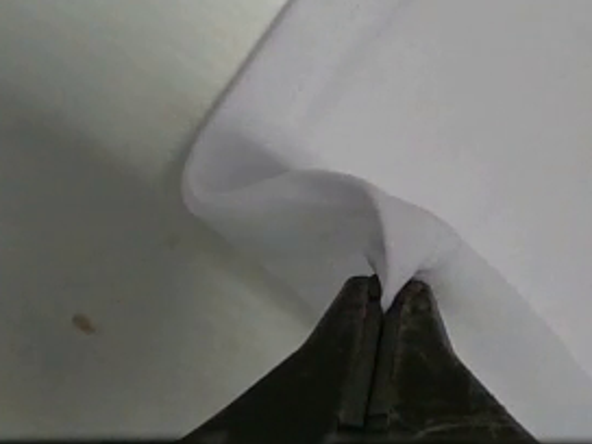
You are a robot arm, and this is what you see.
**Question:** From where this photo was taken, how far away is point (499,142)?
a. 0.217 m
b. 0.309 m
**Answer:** a.

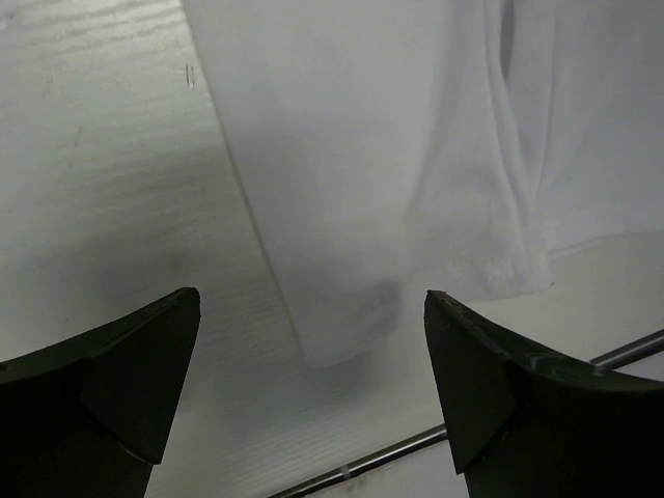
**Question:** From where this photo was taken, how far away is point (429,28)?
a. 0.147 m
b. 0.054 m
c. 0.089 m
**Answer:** a.

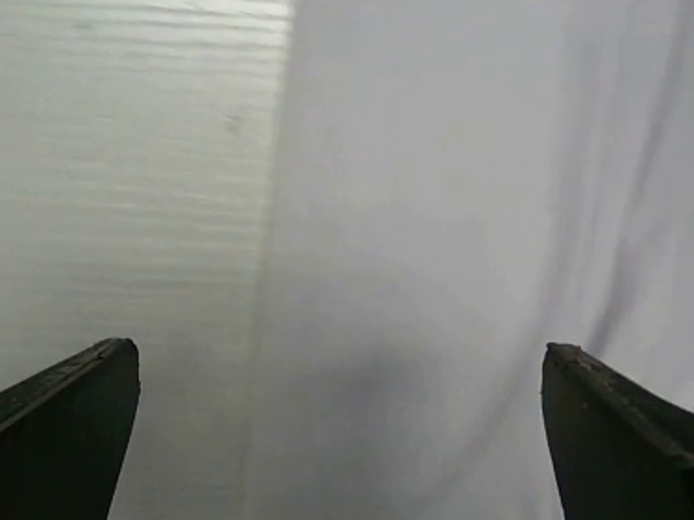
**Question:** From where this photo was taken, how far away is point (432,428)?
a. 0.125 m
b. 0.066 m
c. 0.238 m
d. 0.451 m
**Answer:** c.

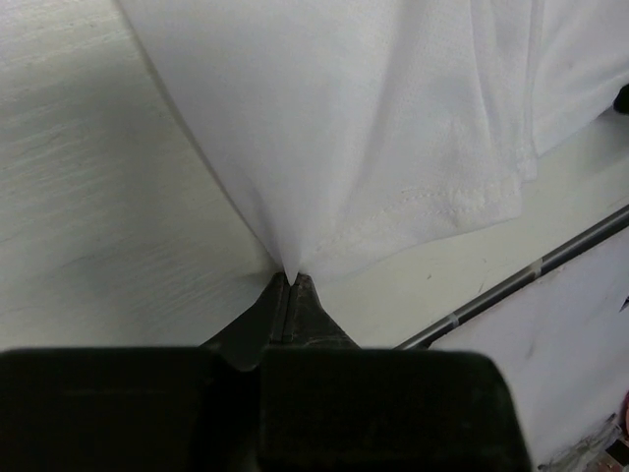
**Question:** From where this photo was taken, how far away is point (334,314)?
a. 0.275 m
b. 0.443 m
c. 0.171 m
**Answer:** c.

